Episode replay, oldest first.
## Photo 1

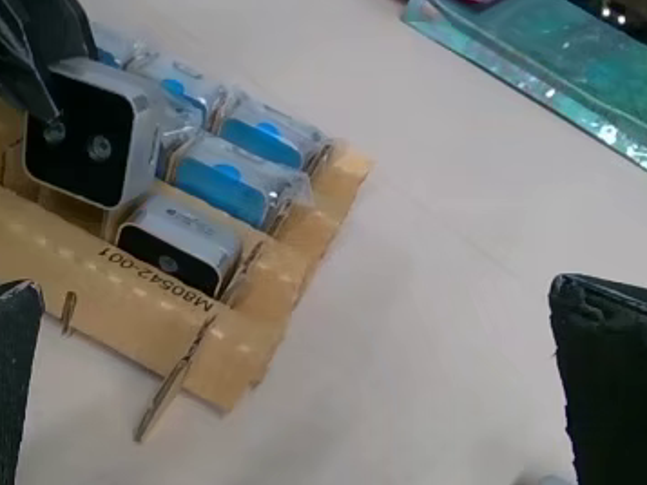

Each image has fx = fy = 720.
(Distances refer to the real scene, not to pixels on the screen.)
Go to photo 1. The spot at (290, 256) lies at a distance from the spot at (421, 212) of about 6.0 inches.
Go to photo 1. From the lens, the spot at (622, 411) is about 3.3 inches away.
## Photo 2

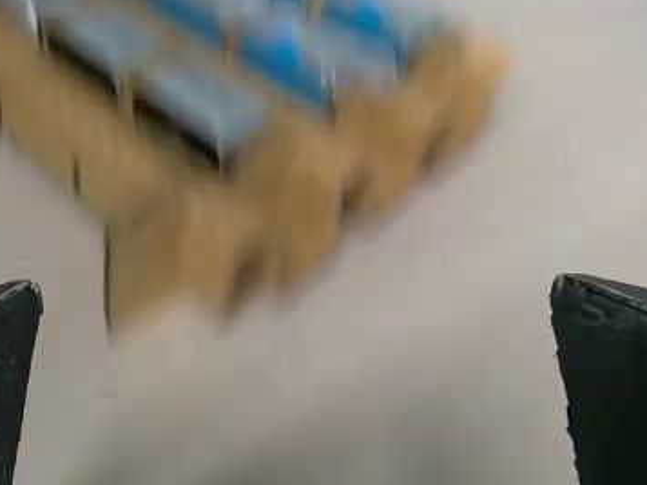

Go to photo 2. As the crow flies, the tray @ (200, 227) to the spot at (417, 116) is 3.6 inches.
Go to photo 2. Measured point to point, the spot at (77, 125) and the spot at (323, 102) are 3.1 inches apart.
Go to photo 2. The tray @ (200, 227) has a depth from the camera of 7.8 inches.
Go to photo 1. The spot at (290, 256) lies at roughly 10.9 inches from the camera.
